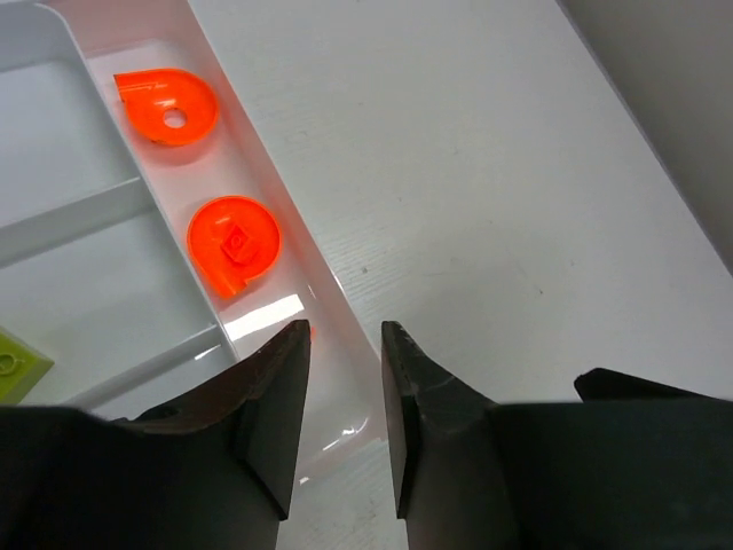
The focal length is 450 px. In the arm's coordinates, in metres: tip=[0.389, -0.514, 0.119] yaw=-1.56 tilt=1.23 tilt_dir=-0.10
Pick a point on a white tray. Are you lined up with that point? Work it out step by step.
White tray: pixel (103, 291)
Spot straight below the gripper: (304, 369)
Offset right in the picture ≈ -0.103 m
Offset up in the picture ≈ 0.033 m
Picture right, in the arm's axes = (cos(yaw), sin(yaw)) = (cos(-1.56), sin(-1.56)) = (0.011, -1.000)
Picture up, in the arm's axes = (-sin(yaw), cos(yaw)) = (1.000, 0.011)
Move = offset right × picture right + offset up × picture up = -0.103 × (0.011, -1.000) + 0.033 × (1.000, 0.011) = (0.032, 0.103) m
New position = tip + move = (0.389, -0.514) + (0.032, 0.103) = (0.421, -0.411) m
Distance to move = √(0.032² + 0.103²) = 0.108 m
Lined up (within 0.02 m)? 0.108 ≥ 0.02, so no
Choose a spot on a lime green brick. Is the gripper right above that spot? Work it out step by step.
Lime green brick: pixel (24, 366)
Spot straight below the gripper: (304, 369)
Offset right in the picture ≈ -0.122 m
Offset up in the picture ≈ -0.007 m
Picture right, in the arm's axes = (cos(yaw), sin(yaw)) = (cos(-1.56), sin(-1.56)) = (0.011, -1.000)
Picture up, in the arm's axes = (-sin(yaw), cos(yaw)) = (1.000, 0.011)
Move = offset right × picture right + offset up × picture up = -0.122 × (0.011, -1.000) + (-0.007) × (1.000, 0.011) = (-0.008, 0.122) m
New position = tip + move = (0.389, -0.514) + (-0.008, 0.122) = (0.381, -0.392) m
Distance to move = √((-0.008)² + 0.122²) = 0.122 m
Lined up (within 0.02 m)? 0.122 ≥ 0.02, so no
